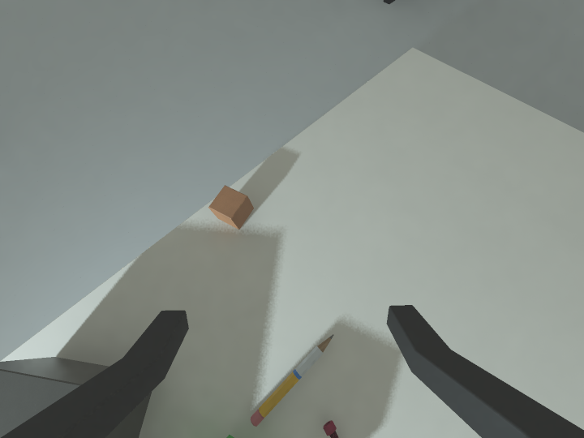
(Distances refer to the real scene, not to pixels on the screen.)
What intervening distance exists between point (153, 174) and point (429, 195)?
4.661ft

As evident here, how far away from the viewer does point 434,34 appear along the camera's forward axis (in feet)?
5.286

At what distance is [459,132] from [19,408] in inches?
18.86

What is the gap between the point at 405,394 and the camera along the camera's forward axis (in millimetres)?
211

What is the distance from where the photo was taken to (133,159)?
1.424 meters

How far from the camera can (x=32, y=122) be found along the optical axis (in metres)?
1.631

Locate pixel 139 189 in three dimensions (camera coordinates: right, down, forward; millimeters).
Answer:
(-797, -155, 1335)

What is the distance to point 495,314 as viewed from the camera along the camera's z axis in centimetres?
22.9

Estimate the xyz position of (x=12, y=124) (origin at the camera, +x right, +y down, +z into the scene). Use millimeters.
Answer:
(-1803, -610, 1643)

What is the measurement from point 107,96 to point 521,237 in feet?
7.149

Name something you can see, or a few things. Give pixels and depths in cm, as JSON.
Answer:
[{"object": "block", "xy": [231, 207], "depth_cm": 26.5}, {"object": "pencil", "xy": [289, 383], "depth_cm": 21.6}]

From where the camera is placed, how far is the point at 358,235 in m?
0.271

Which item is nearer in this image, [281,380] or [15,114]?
[281,380]

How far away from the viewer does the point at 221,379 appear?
0.229 m

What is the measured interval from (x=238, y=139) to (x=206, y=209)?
1.206 m

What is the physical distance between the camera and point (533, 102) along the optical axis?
1322 millimetres

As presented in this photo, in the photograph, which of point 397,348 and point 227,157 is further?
point 227,157

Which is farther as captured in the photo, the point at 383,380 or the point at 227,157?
the point at 227,157
